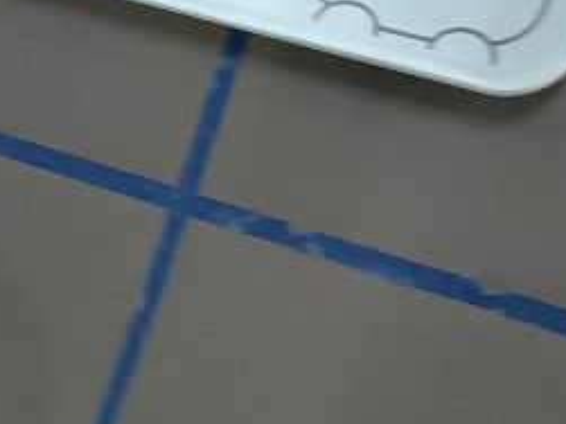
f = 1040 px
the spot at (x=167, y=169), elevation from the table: 0 centimeters
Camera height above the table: 39 centimeters
